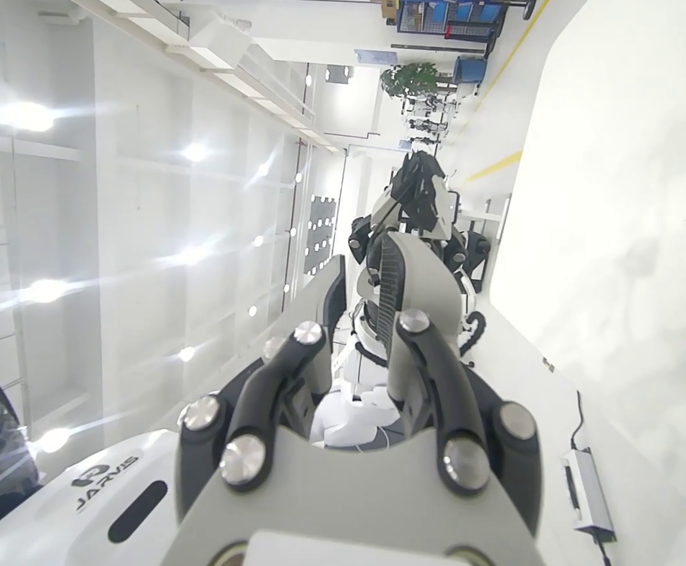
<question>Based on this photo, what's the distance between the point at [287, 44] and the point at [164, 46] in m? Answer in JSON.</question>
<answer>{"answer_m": 1.75}</answer>
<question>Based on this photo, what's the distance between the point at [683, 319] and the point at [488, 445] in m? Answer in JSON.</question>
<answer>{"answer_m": 0.28}</answer>
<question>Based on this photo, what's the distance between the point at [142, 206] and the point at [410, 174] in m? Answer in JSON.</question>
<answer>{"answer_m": 5.10}</answer>
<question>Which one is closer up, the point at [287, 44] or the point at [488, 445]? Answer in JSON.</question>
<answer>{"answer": "point at [488, 445]"}</answer>
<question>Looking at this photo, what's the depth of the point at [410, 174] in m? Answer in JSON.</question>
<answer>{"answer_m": 0.17}</answer>
